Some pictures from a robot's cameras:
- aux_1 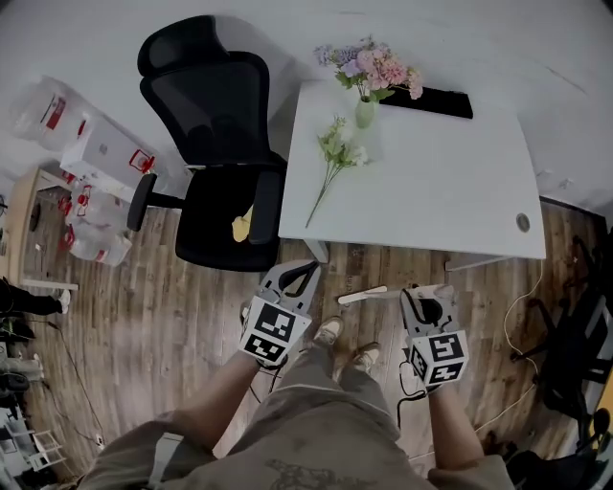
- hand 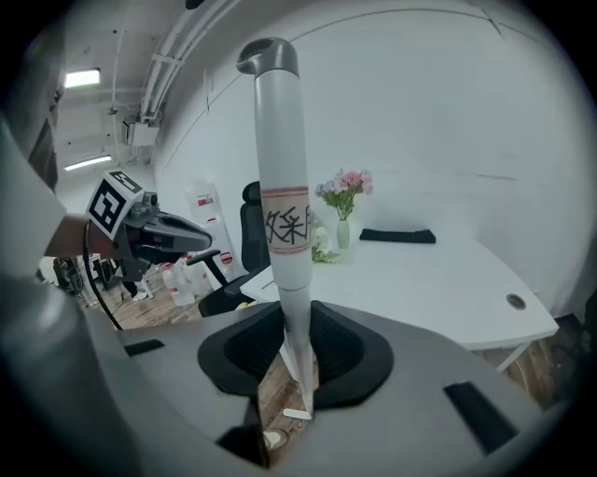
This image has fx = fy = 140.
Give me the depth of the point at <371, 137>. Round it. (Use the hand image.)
54 cm
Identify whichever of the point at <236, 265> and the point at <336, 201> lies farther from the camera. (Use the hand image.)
the point at <236, 265>
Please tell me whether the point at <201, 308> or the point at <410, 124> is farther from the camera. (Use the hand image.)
the point at <201, 308>
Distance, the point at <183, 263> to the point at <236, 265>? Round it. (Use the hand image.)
73 cm
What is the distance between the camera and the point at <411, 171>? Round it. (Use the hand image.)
50 cm
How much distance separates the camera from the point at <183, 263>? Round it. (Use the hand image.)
139 cm
